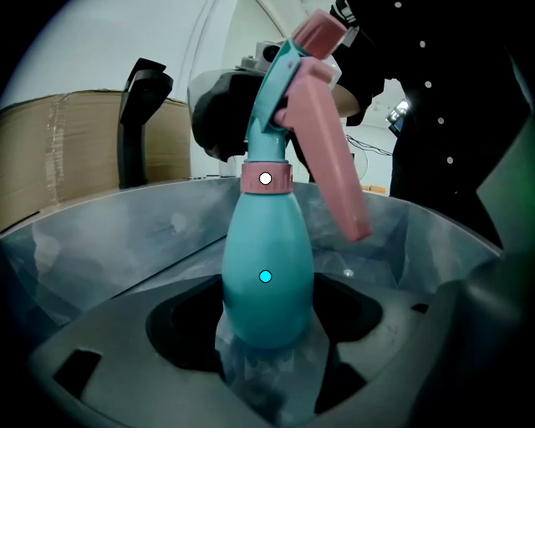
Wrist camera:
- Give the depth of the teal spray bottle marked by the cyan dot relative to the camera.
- 0.059 m.
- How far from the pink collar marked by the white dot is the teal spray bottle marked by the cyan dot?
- It comes to 0.049 m.
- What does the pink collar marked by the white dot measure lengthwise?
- It comes to about 0.026 m.
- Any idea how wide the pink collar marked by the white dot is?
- Just about 0.015 m.
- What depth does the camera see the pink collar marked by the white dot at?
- Estimated at 0.060 m.
